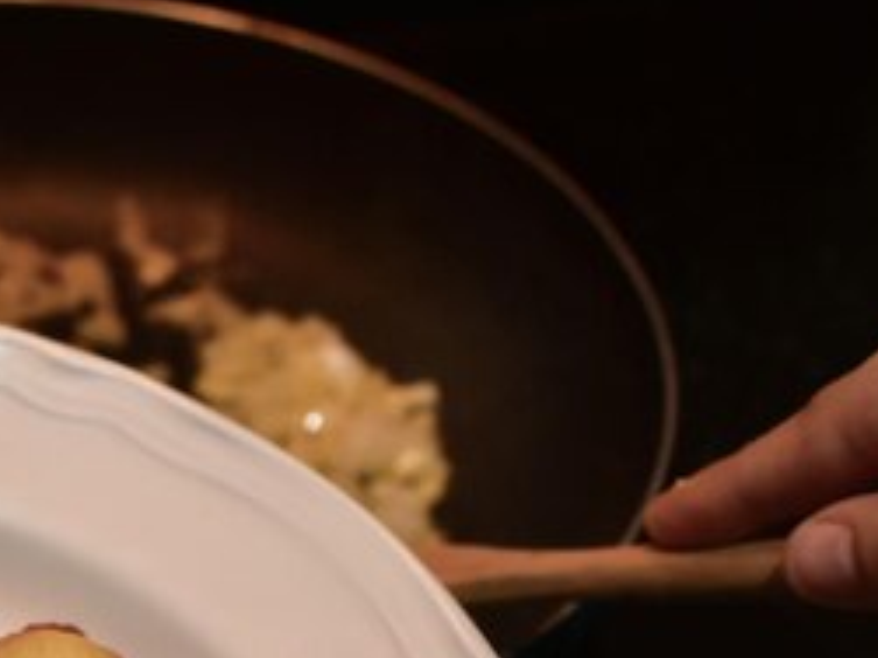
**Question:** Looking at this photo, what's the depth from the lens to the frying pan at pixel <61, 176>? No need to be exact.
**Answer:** 85 cm

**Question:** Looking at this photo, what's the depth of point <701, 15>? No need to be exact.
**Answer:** 99 cm

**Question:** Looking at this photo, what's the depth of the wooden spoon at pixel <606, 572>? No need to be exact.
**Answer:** 70 cm

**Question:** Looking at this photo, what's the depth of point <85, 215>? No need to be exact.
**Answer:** 85 cm

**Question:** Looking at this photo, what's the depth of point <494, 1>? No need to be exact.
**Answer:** 98 cm

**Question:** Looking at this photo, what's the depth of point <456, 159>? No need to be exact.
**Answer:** 83 cm

